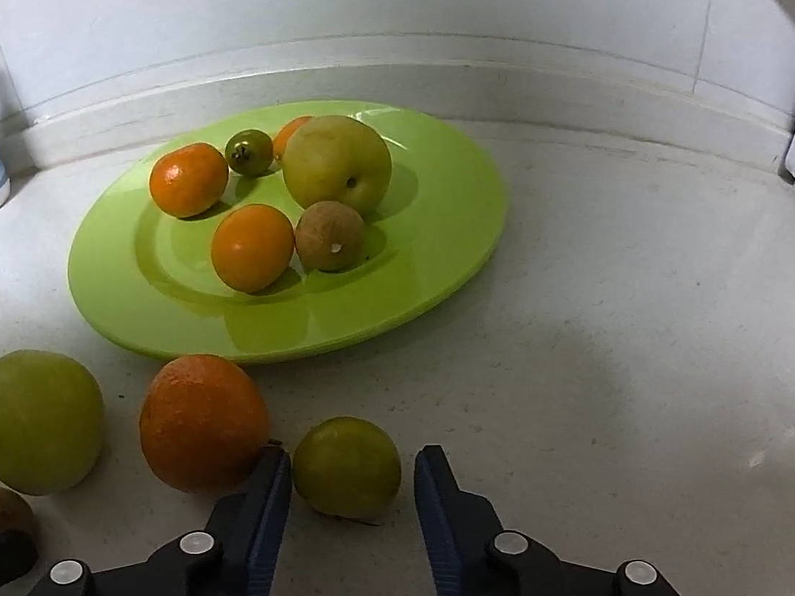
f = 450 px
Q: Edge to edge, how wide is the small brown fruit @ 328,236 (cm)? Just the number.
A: 2.7
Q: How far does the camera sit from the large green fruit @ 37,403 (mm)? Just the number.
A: 109
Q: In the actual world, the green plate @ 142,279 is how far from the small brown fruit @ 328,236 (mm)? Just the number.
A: 88
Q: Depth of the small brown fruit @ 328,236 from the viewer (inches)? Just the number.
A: 6.7
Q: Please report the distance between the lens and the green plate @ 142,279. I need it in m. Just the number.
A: 0.187
